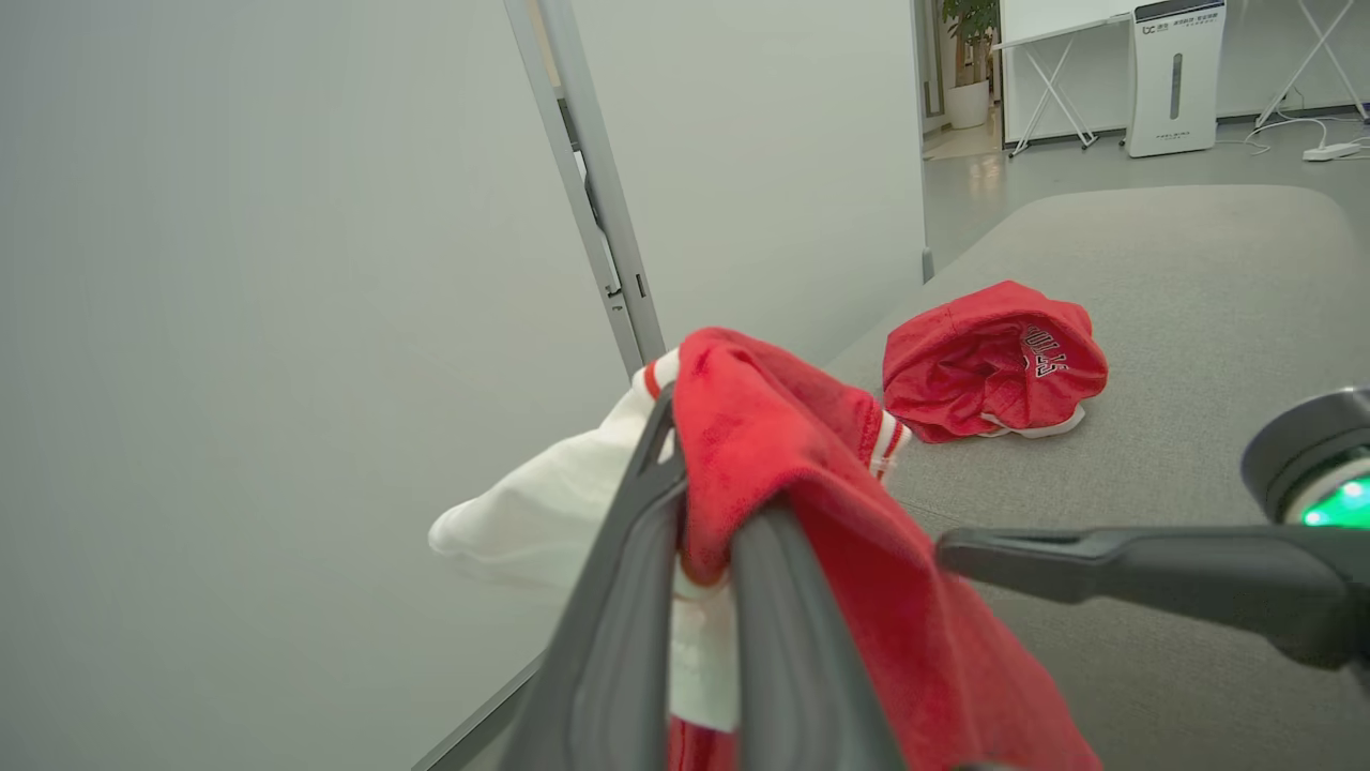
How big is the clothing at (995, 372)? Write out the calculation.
Real size ~ 13.3 cm
Edge pixels: (991, 285), (998, 435)
Size in pixels = sqrt((998 - 991)**2 + (435 - 285)**2) = 150 px
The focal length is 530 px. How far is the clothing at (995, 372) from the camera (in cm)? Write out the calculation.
Depth = focal length * real size / size in pixels = 530 * 13.3 / 150 = 47.0 cm
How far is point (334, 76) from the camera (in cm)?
47.4
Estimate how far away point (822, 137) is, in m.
1.014
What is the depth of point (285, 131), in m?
0.455
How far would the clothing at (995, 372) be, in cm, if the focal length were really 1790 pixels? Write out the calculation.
Depth = focal length * real size / size in pixels = 1790 * 13.3 / 150 = 158.7 cm
